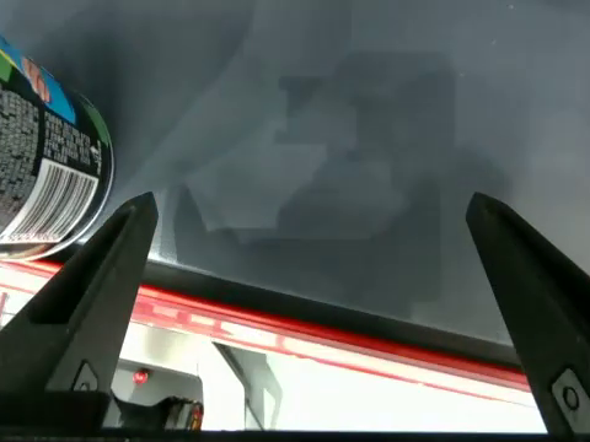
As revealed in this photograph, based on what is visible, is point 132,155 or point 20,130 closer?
point 20,130

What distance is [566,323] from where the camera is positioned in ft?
0.268

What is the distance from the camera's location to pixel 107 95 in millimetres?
154

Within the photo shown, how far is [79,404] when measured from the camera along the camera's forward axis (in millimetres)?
63

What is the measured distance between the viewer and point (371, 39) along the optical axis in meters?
0.169

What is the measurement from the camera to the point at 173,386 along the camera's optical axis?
0.851 m

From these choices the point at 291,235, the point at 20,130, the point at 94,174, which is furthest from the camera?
the point at 291,235

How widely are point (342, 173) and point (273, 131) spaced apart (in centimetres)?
3.2

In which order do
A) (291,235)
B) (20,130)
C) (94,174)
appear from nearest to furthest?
1. (20,130)
2. (94,174)
3. (291,235)

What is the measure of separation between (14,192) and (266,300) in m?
0.091

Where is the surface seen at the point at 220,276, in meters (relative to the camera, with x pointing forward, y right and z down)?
(0.154, -0.028, 0.021)

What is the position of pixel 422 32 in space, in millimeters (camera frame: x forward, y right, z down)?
(172, 53, -79)

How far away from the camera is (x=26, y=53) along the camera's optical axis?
0.160 meters

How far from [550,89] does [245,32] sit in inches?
5.12

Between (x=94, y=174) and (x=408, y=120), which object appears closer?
(x=94, y=174)

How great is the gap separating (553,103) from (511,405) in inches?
5.03

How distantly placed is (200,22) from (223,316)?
11.7cm

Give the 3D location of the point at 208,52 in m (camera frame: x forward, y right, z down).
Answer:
(0.161, -0.035, -0.067)

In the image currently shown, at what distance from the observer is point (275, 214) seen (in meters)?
0.158

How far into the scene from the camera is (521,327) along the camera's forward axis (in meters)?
0.100

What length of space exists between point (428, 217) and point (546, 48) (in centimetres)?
9.2

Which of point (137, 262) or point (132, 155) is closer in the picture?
point (137, 262)

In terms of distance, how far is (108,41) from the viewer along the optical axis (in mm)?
157
